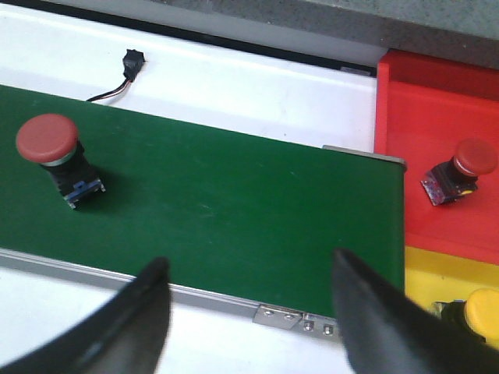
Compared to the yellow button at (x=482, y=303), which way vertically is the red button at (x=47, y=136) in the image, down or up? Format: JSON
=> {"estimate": "up"}
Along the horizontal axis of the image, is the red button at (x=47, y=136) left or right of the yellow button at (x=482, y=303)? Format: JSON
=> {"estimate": "left"}
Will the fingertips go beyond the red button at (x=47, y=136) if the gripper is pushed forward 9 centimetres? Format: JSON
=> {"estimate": false}
